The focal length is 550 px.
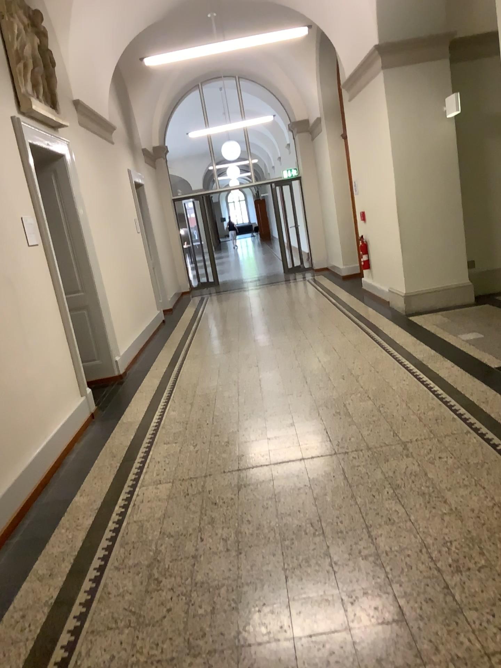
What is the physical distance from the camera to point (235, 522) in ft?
9.10

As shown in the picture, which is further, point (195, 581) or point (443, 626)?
point (195, 581)

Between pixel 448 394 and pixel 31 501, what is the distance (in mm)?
2877

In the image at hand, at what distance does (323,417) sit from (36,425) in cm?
197

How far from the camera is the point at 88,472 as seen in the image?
362cm

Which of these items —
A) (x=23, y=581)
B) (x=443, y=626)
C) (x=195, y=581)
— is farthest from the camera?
(x=23, y=581)

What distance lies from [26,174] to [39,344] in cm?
130

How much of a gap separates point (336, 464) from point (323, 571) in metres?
0.96

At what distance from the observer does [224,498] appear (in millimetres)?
3027

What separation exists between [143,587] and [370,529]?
40.8 inches

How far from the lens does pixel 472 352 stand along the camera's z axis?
4828 mm

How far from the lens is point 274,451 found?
3.53 meters

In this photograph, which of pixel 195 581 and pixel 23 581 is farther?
pixel 23 581

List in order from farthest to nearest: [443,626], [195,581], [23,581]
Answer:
[23,581], [195,581], [443,626]

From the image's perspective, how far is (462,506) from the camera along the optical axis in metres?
2.59

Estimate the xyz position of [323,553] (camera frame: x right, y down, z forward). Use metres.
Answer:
(0.31, 0.96, 2.41)

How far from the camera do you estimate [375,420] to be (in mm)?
3734

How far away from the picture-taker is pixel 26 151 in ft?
13.8

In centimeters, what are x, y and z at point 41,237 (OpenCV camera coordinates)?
(-162, -73, 428)

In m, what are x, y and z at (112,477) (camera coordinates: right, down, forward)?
(-0.88, 0.92, 3.50)

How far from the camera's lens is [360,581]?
7.19ft

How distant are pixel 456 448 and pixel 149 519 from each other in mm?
1751
